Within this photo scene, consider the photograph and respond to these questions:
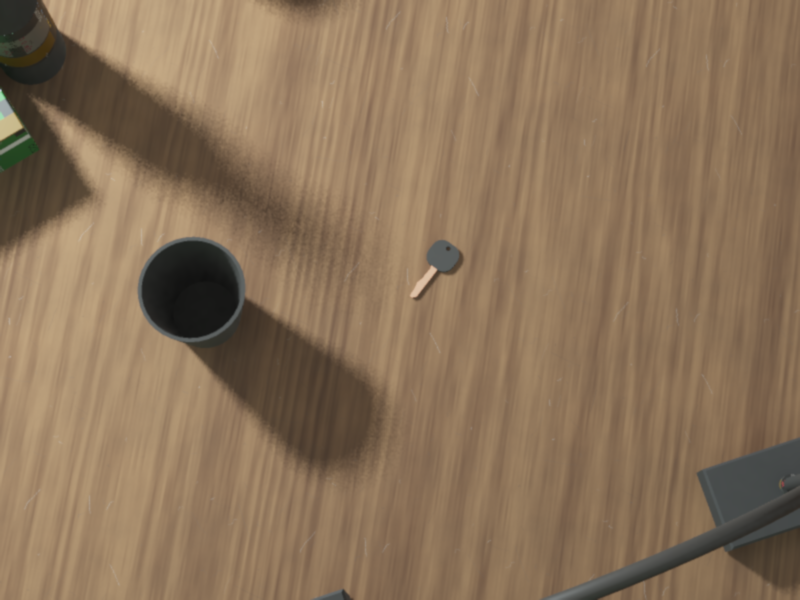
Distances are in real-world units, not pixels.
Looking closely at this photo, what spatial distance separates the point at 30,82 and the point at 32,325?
217 mm

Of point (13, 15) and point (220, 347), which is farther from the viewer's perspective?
point (220, 347)

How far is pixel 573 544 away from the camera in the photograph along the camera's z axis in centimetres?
131.3

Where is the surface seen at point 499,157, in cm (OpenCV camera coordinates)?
(8.7, -12.4, 138.4)

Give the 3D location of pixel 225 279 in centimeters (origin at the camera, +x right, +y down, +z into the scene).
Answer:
(-14.7, -1.7, 133.3)

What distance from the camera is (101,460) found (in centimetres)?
132.8

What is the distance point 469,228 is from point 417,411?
16.6 cm

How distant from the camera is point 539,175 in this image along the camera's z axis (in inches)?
54.37

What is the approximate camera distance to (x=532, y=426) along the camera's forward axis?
133.4cm

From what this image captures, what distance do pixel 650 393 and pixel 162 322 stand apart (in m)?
0.41

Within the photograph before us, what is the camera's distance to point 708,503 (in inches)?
51.73

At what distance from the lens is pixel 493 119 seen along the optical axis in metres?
1.39

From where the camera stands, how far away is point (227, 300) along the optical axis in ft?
4.44

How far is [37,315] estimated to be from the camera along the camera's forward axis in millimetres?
1354

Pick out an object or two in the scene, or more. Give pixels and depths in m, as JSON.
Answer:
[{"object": "key", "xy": [437, 262], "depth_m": 1.361}]

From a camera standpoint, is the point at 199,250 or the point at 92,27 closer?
the point at 199,250

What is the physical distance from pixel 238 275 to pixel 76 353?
0.572 feet
